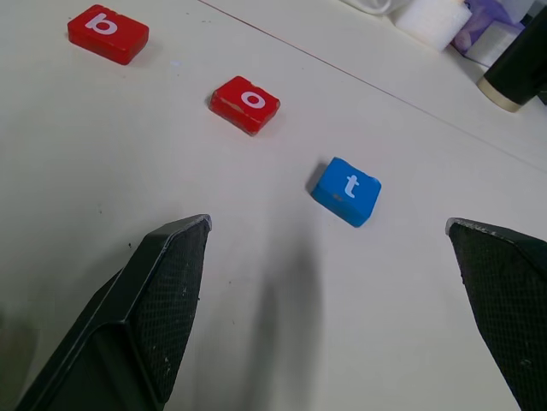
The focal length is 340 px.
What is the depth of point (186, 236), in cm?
8.6
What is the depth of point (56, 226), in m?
0.11
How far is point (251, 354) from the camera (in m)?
0.12
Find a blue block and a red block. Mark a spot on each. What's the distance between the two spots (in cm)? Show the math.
Blue block: pixel (344, 190), depth: about 17.3 cm
Red block: pixel (107, 33), depth: about 17.6 cm
Offset across the image: about 14.9 cm
Depth offset = 17.6 - 17.3 = 0.3 cm
Straight-line distance = sqrt(offset across the image^2 + depth offset^2) = sqrt(14.9^2 + 0.3^2) = 14.9 cm
